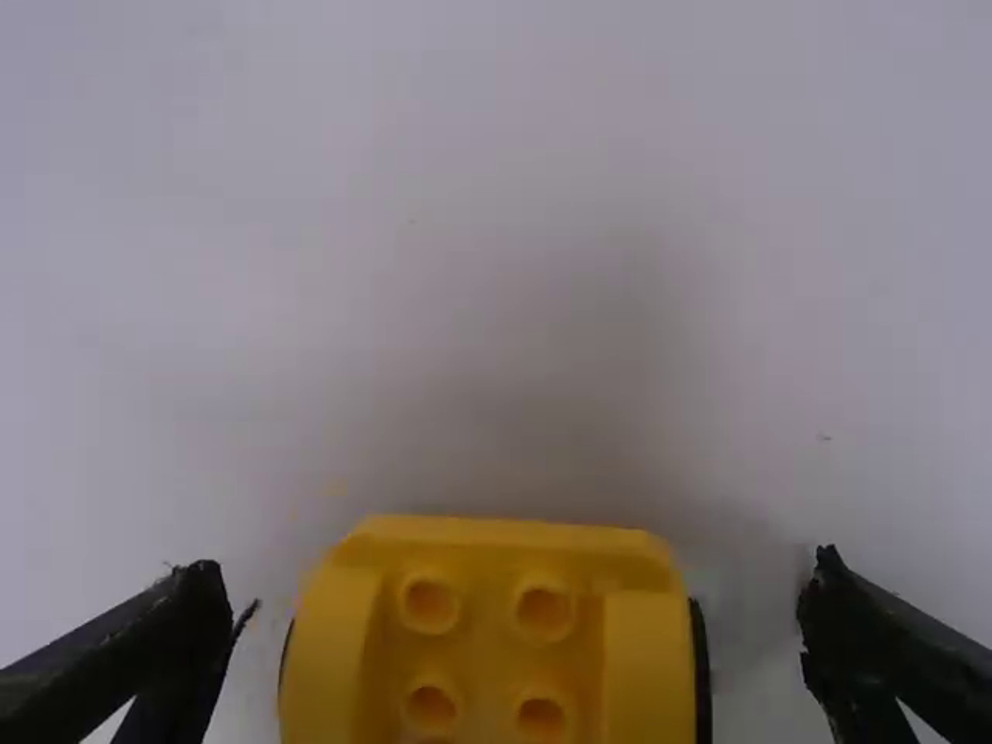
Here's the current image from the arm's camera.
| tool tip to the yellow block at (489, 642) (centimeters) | 1 |
